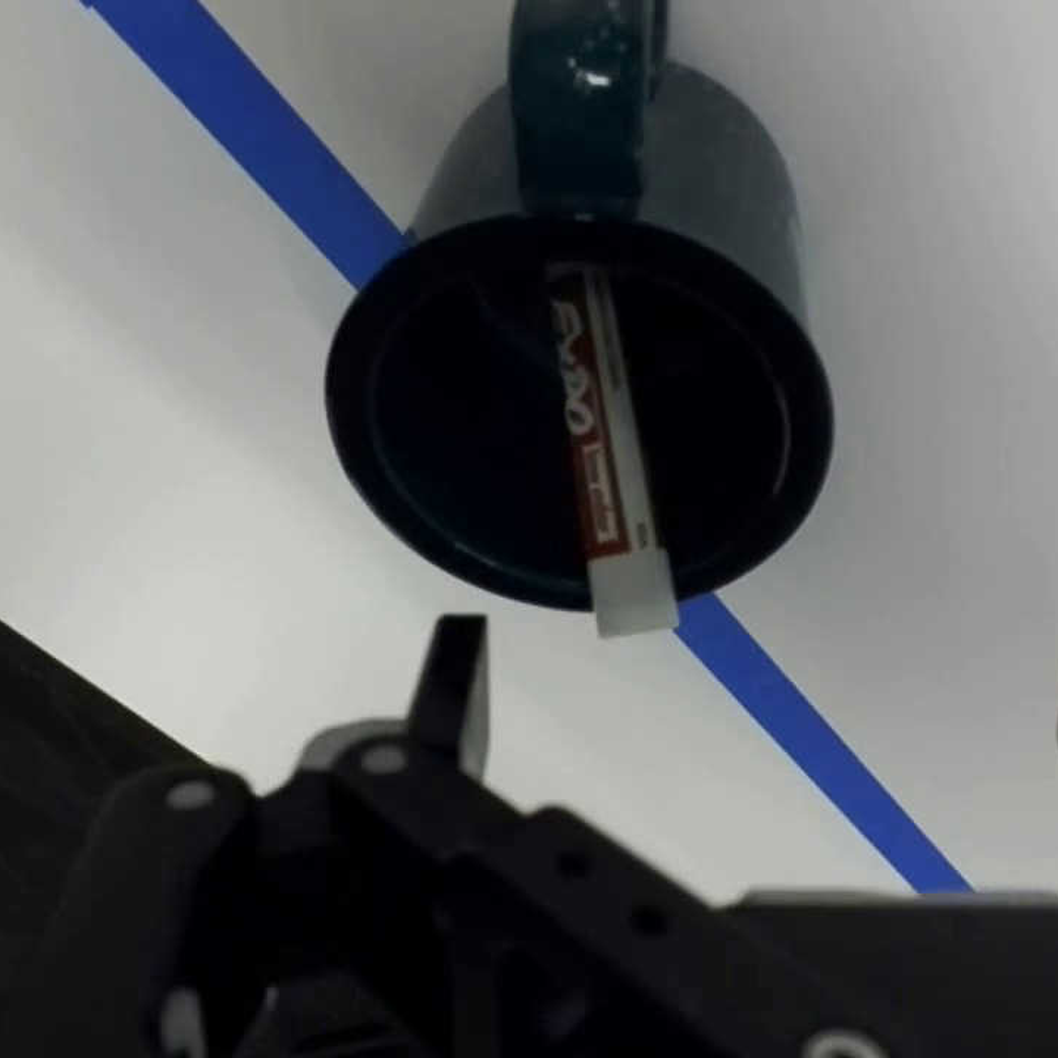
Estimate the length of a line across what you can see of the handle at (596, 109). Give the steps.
True size: about 2.4 cm
Edge pixels: (510, 109), (645, 109)
Size in pixels = 645 - 510 = 135 px
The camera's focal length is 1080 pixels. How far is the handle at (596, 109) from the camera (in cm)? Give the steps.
Depth = focal length * true size / size in pixels = 1080 * 2.4 / 135 = 19.2 cm
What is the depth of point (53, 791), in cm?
228.6
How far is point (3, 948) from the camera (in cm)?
284.7
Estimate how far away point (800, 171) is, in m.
0.28
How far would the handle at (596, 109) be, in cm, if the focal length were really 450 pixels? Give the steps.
Depth = focal length * true size / size in pixels = 450 * 2.4 / 135 = 8.0 cm
